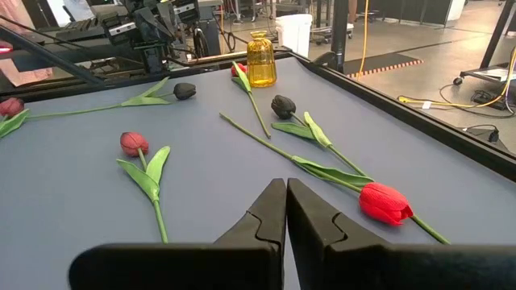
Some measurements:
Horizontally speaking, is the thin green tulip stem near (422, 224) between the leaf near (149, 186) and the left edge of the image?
No
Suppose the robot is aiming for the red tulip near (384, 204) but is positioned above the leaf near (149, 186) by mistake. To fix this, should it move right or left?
Right
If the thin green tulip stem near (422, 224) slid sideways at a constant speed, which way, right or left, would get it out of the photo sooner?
Right
